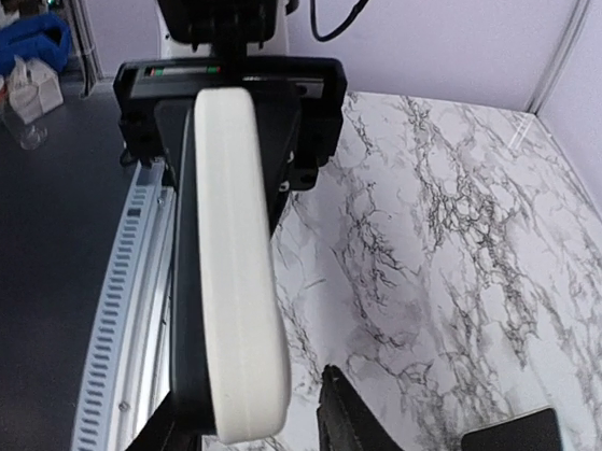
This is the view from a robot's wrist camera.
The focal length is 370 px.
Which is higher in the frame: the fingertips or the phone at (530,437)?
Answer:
The fingertips.
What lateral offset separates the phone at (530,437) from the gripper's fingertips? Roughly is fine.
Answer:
307 millimetres to the right.
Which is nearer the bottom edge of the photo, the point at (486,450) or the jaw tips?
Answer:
The point at (486,450).
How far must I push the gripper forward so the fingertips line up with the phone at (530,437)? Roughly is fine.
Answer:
69 millimetres.
